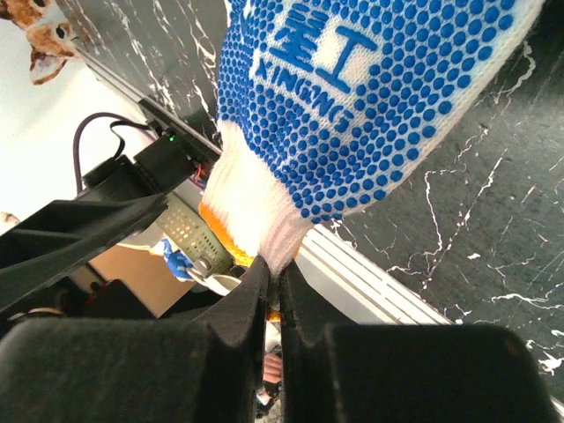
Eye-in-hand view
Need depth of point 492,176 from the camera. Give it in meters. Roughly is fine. 0.14 m, roughly.
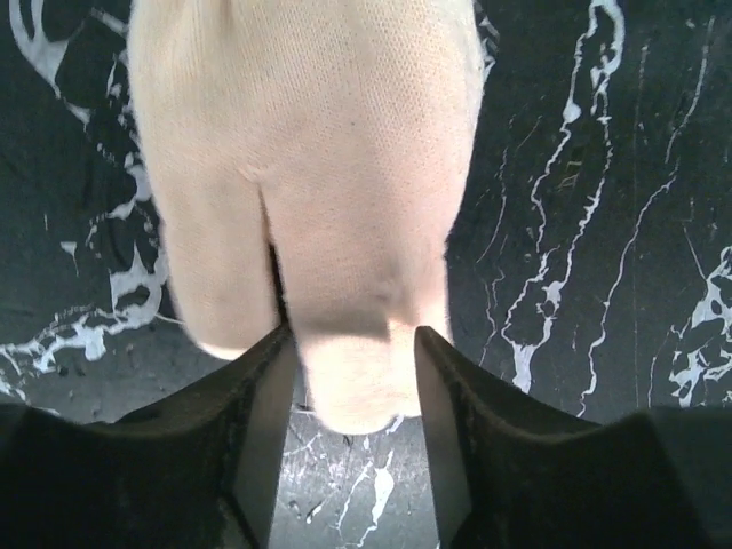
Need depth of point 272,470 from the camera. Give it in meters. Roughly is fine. 0.11 m, roughly.
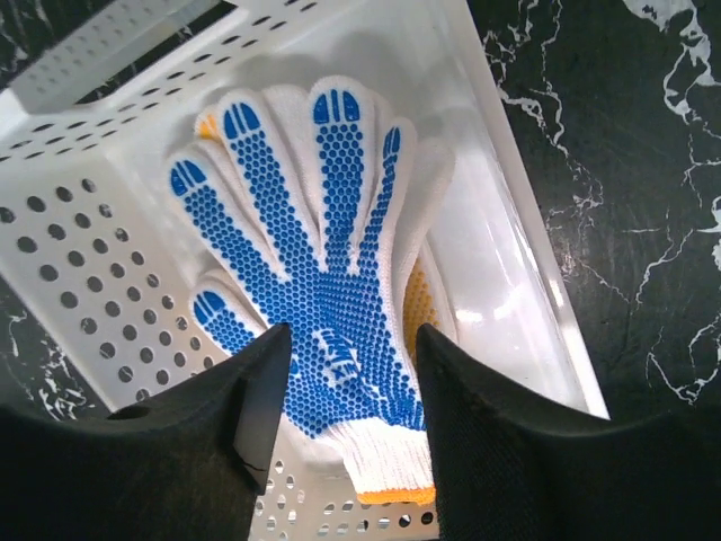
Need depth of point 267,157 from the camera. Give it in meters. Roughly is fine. 0.20 m, roughly.
